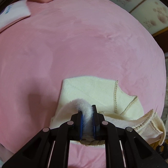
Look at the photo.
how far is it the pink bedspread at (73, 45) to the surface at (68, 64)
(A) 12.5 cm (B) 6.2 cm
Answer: A
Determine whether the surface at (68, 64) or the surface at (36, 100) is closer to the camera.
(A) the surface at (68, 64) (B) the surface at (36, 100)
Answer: B
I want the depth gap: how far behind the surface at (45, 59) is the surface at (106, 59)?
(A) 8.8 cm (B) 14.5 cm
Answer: A
